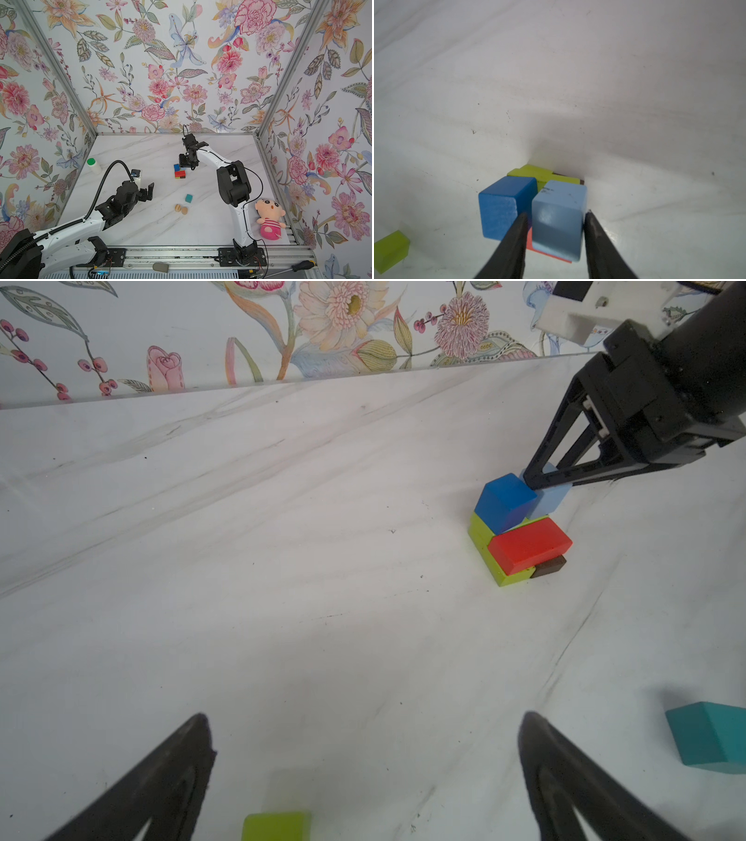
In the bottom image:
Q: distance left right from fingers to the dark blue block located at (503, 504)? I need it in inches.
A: Right by 4.3 in
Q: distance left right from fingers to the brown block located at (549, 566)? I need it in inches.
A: Right by 6.2 in
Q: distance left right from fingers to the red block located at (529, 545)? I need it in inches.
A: Right by 5.4 in
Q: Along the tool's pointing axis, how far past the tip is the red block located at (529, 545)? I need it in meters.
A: Approximately 0.170 m
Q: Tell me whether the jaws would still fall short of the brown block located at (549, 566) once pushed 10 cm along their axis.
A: Yes
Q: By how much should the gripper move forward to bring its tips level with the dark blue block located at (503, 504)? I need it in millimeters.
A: Approximately 170 mm
